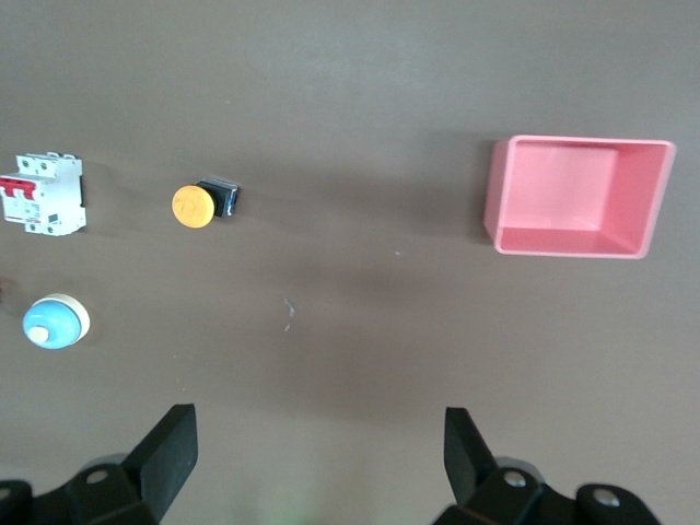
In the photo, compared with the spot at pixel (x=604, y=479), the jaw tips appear higher.
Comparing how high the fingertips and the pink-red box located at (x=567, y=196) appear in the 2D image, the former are lower.
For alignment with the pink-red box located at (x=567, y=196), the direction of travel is right.
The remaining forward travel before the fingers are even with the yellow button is 0.23 m.
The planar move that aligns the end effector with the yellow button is 0.13 m to the left and 0.09 m up.
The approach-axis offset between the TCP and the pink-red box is 0.30 m.
